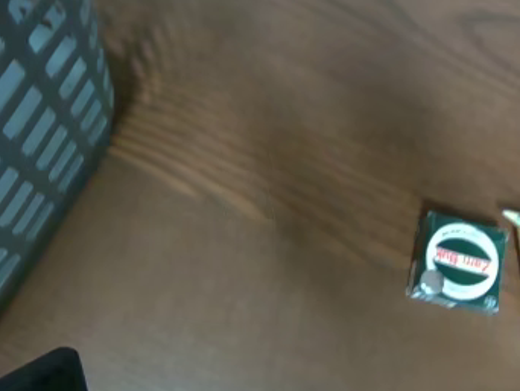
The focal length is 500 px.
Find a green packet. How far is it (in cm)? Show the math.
Position in the image: (459, 247)
Edges: (414, 255), (501, 269)
Size in the image = sqrt((501 - 414)^2 + (269 - 255)^2) = 88 px
True size: about 6.5 cm
Distance from the camera = focal length * true size / size in the image = 500 * 6.5 / 88 = 36.9 cm
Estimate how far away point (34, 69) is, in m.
0.237
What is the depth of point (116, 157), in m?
0.379
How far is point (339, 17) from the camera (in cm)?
44.3
